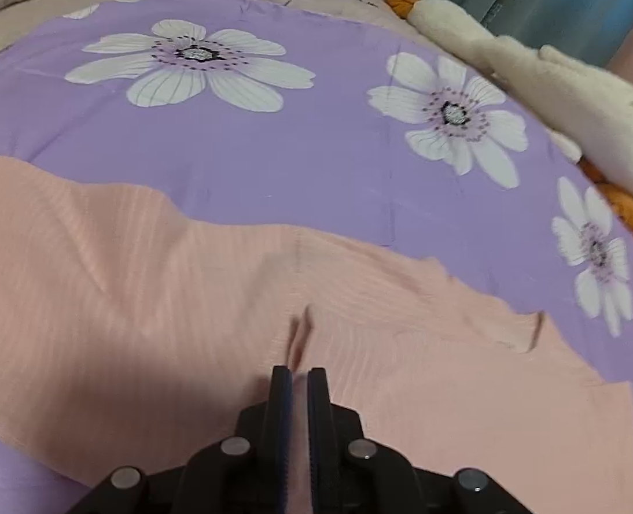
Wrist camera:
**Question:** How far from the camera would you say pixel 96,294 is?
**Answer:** Roughly 12.6cm

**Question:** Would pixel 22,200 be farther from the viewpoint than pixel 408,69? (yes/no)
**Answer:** No

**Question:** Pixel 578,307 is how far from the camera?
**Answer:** Roughly 31.4cm

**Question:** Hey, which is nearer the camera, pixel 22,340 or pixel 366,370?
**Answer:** Pixel 22,340

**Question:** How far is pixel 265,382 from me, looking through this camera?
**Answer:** Roughly 13.6cm

